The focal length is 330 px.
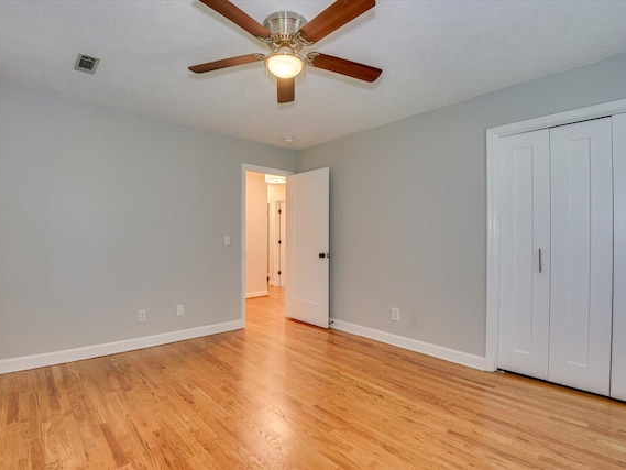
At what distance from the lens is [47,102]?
2972 millimetres

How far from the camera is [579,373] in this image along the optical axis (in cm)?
266

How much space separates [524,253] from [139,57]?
344 cm

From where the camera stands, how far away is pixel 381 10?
191 centimetres

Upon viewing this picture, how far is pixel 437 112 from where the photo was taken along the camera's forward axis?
11.2 feet

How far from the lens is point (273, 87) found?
2873 millimetres

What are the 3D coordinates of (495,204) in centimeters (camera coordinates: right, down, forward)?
(163, -28, 304)

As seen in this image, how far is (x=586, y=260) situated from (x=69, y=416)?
3901mm

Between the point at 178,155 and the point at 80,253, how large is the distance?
4.79 feet

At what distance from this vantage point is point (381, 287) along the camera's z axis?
389 centimetres

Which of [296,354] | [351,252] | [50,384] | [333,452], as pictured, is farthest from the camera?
[351,252]

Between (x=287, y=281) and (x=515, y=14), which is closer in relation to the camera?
(x=515, y=14)

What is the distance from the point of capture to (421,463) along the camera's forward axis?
5.91 feet

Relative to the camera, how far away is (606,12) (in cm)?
198

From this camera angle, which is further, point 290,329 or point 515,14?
point 290,329

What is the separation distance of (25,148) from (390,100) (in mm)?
3347

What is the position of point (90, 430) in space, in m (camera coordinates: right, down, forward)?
(-1.38, 1.21, 2.01)

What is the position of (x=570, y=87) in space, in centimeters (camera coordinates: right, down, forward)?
(199, -114, 266)

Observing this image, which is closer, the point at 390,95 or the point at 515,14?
the point at 515,14

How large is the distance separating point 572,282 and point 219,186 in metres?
3.66

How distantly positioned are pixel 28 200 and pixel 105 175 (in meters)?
0.67

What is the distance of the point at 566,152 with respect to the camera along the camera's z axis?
273 cm

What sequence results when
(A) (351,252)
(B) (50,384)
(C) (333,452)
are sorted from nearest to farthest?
(C) (333,452)
(B) (50,384)
(A) (351,252)
